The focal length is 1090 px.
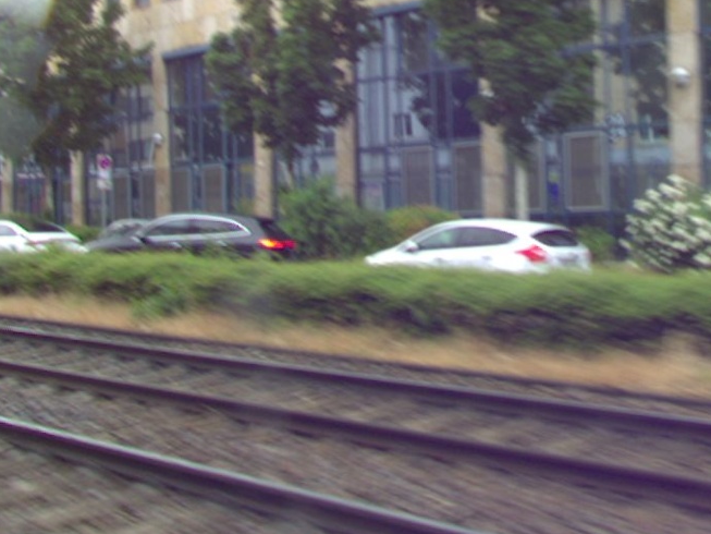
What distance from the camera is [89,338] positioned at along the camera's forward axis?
14267 millimetres

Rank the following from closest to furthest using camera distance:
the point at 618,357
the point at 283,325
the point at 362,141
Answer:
the point at 618,357 → the point at 283,325 → the point at 362,141

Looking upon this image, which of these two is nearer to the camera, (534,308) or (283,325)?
(534,308)

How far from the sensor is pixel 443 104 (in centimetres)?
2602

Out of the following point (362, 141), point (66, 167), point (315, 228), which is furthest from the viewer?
point (66, 167)

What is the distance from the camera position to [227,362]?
12.1 metres

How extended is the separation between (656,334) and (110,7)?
26.9 m

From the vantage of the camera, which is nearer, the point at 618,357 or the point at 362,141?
the point at 618,357

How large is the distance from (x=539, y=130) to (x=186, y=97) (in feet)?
51.8

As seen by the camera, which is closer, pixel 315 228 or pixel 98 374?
pixel 98 374

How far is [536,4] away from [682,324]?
1184 cm

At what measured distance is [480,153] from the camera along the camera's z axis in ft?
83.0

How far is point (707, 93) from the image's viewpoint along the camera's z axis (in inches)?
830

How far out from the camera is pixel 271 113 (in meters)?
24.8

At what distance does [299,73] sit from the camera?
917 inches

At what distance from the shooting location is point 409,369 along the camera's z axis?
1048 centimetres

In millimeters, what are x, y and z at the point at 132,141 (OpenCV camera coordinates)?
(-7106, -3947, 35305)

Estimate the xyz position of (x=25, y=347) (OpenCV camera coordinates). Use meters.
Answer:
(-4.09, 0.95, 13.96)

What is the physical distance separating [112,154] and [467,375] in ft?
92.3

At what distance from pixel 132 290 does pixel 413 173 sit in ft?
42.2

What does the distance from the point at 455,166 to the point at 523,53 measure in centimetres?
683

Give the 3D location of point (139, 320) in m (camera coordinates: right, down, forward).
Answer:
(-2.70, 0.65, 14.05)

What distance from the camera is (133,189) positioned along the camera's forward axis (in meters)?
35.6
